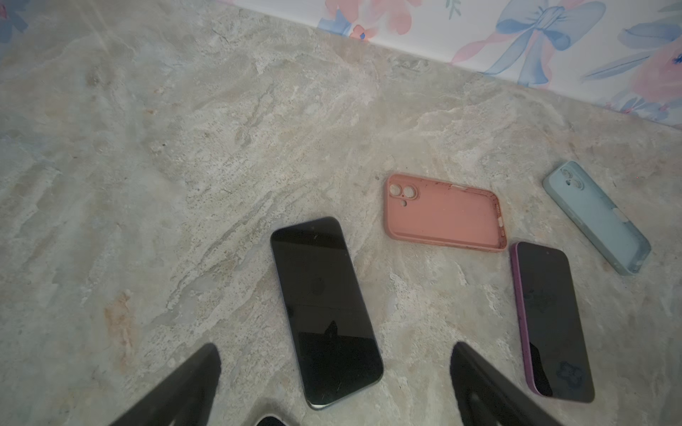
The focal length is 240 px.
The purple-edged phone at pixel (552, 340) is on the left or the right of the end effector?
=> I'd say right.
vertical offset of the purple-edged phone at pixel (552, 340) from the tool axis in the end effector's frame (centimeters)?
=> The TCP, moving up or down in the gripper's own frame to center on the purple-edged phone at pixel (552, 340), needs to go 13.1 centimeters down.
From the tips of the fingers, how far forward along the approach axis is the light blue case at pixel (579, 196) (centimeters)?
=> I'd say 25.0 centimeters.
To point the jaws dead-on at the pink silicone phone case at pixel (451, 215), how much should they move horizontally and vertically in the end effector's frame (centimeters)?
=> Aligning the claw with the pink silicone phone case at pixel (451, 215) in the end effector's frame takes 14.3 centimeters right and 3.8 centimeters down.
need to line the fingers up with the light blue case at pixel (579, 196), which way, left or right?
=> Right, I think.
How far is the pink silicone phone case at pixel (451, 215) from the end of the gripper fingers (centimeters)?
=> The fingertips are 24.4 centimeters from the pink silicone phone case at pixel (451, 215).
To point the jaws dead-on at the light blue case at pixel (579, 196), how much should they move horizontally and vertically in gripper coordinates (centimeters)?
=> Aligning the claw with the light blue case at pixel (579, 196) in the gripper frame takes 35.0 centimeters right and 3.7 centimeters down.
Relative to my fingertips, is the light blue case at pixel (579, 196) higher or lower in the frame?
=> In the frame, the light blue case at pixel (579, 196) appears higher than the fingertips.
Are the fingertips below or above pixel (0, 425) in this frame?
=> The fingertips appear above pixel (0, 425) in the frame.
